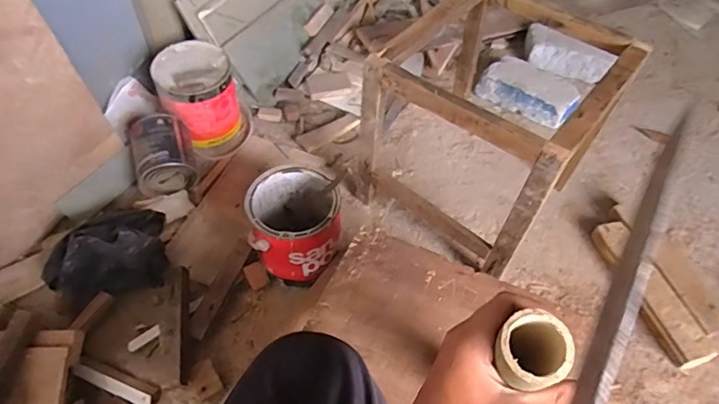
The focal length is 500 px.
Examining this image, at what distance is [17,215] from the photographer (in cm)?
87.3

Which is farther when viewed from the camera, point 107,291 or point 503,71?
point 503,71

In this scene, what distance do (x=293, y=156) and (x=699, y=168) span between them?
86.1cm

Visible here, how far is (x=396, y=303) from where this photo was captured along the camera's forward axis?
24.75 inches

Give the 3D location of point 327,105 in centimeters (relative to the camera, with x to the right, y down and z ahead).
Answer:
(-7.5, -22.3, 116.1)

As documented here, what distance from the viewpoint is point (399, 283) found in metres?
0.645

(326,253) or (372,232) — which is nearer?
(372,232)

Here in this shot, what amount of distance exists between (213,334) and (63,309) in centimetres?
23.9

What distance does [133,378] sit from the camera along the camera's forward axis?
30.50 inches

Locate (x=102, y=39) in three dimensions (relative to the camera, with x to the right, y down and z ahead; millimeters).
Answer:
(-523, -330, 1018)

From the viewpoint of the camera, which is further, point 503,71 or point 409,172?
point 503,71

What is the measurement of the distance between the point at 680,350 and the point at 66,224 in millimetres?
1085

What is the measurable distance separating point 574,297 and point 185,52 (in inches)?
34.59

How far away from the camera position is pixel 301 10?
1.215m

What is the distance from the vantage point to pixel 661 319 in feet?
2.697

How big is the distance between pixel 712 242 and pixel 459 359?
0.852 meters

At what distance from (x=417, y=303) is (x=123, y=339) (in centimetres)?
49.3

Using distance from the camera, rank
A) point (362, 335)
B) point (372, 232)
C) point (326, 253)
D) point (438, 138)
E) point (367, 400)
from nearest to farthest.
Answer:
point (367, 400), point (362, 335), point (372, 232), point (326, 253), point (438, 138)

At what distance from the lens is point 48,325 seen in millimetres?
790

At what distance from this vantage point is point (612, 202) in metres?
1.003

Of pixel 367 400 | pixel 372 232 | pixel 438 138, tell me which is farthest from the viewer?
pixel 438 138

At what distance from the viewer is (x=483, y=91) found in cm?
116.5

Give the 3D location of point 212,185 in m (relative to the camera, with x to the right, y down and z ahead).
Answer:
(-0.290, -0.032, 0.989)
